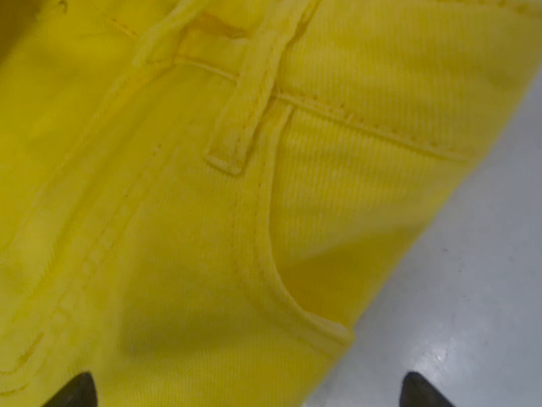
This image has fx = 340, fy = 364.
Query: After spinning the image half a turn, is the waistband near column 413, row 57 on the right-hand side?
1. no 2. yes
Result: 1
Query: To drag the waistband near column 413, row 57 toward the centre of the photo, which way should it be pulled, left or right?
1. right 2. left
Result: 2
